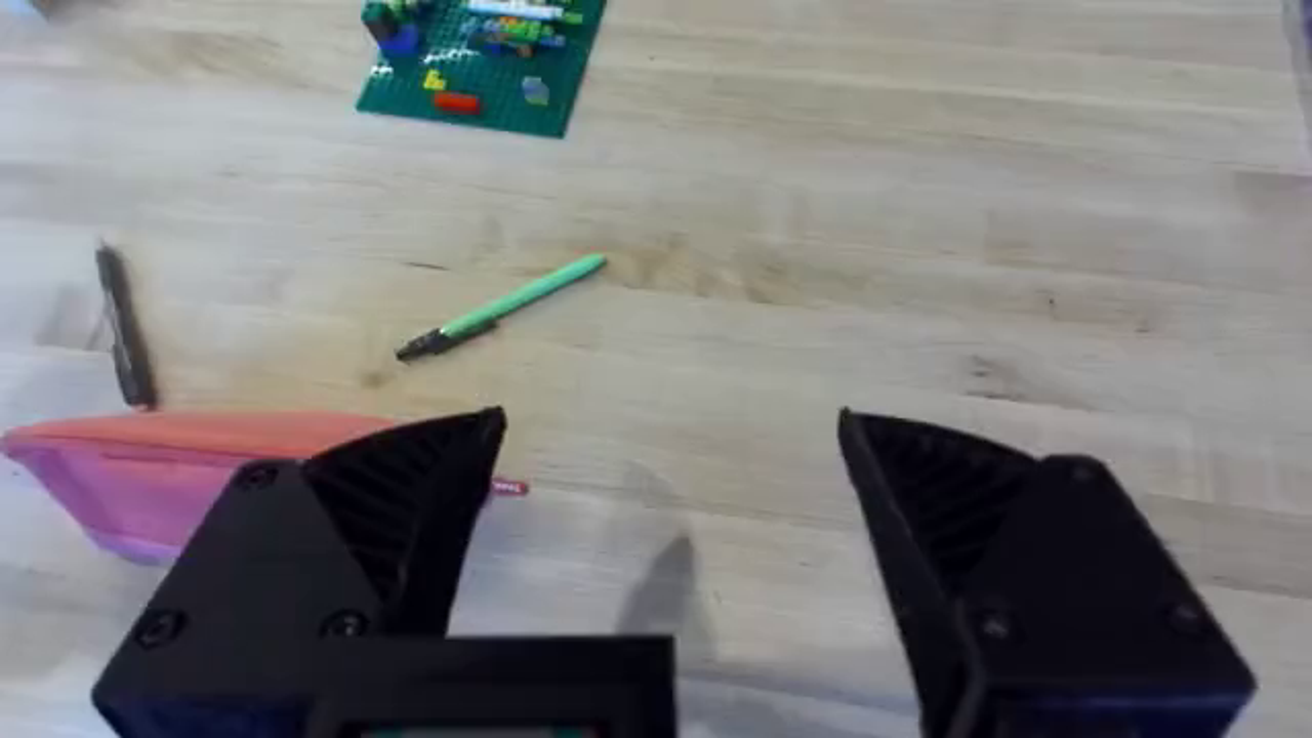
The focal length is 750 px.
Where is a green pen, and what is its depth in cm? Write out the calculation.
Position in the image: (503, 308)
Endpoints: (400, 360), (606, 258)
Size in pixels = √((606 - 400)² + (360 - 258)²) = 230 px
Real size ≈ 14.7 cm
Distance = focal length × real size / size in pixels = 750 × 14.7 / 230 = 47.9 cm
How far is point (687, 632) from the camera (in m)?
0.412
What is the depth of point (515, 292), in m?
0.487
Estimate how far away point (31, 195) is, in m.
0.551
